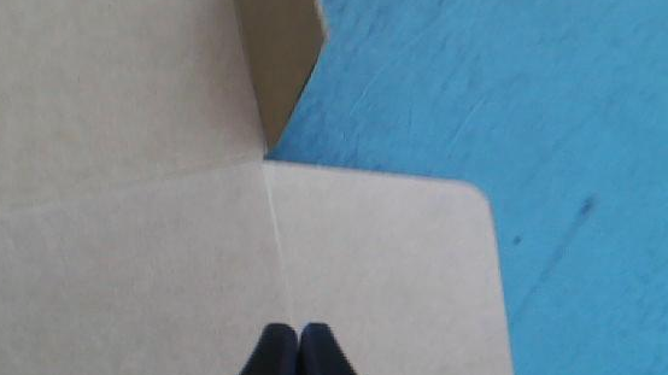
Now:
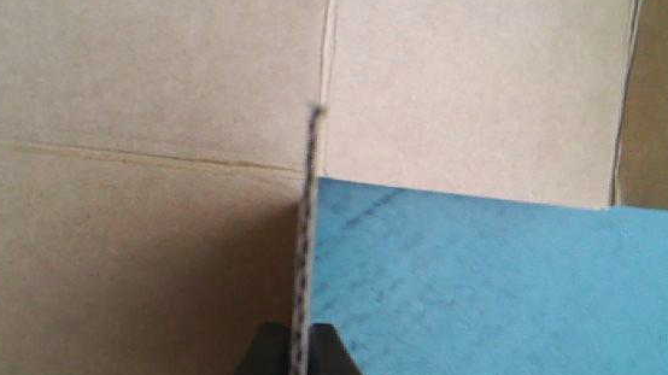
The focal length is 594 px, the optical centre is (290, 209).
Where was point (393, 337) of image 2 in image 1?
out of view
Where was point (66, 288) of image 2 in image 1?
[126, 23]
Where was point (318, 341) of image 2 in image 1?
on the gripper
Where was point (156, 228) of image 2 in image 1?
out of view
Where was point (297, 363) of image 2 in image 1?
on the gripper
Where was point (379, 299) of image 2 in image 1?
out of view
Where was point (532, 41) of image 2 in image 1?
out of view
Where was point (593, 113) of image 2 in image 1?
out of view
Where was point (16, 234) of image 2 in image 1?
out of view
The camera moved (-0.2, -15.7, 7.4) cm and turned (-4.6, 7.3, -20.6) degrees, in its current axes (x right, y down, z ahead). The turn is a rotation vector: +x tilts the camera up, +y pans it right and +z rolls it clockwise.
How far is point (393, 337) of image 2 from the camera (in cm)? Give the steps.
In image 1: out of view, so can't triangulate
Depth ≈ 20.2 cm
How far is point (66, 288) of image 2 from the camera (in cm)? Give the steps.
In image 1: (126, 23)
Lens distortion: small
Without the rotation = (126, 23) rotated by (4.6, -7.3, 20.6) degrees = (128, -102)
Parallax in y = -102 - 288 = -390 px
Pixels from centre = -102 - 209 = -311 px
Depth = (focal length * move down - pixels from centre * move ahead) / parallax = (594 * (-15.7) - (-311) * 7.4) / (-390) = (-9325.8 - (-2301.4)) / (-390) = -7024.4 / (-390) = 18.0 cm
